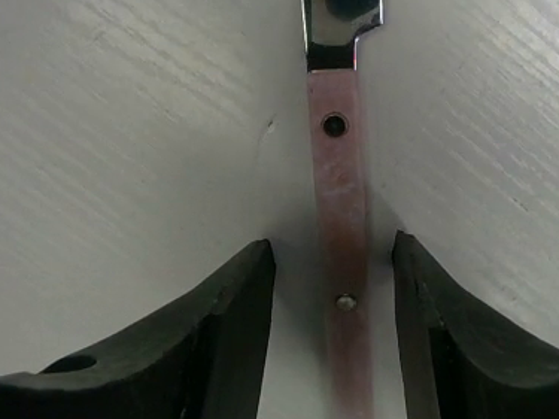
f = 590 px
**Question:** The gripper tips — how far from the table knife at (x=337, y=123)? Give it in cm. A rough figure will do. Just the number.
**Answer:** 3

